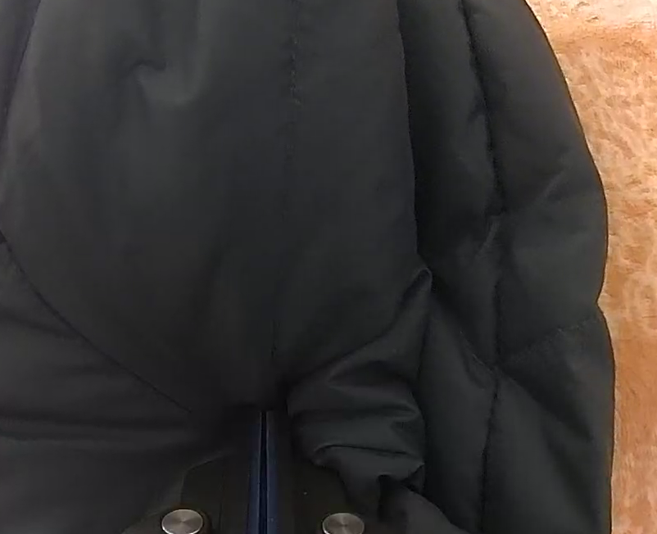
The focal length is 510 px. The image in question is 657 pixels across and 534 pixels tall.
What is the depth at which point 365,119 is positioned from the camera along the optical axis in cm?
10.0

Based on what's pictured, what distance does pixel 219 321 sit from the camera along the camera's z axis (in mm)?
105

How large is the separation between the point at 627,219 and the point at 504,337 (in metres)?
0.080

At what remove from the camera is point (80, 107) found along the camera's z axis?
0.321 feet

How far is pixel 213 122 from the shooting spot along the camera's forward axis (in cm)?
9.6

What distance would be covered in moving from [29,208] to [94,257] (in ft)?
0.068

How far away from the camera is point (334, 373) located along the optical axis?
10.6cm

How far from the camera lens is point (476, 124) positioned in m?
0.104

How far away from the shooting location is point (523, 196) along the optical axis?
10.2 cm

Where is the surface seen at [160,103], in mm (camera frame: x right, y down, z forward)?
(-34, -34, 97)

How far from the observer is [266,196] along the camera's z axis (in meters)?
0.101

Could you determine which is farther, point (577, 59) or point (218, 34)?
point (577, 59)

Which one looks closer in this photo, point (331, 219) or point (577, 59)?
point (331, 219)

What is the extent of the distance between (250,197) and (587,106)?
13.6cm

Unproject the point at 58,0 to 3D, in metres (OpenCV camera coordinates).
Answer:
(-0.061, -0.065, 0.096)

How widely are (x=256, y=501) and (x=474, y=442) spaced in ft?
0.152

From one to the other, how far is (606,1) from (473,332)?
17.9 centimetres

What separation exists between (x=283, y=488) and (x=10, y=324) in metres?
0.078

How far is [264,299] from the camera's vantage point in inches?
4.12

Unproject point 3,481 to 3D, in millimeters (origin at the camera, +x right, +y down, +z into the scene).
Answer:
(-84, 55, 104)

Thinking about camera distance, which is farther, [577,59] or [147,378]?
[577,59]
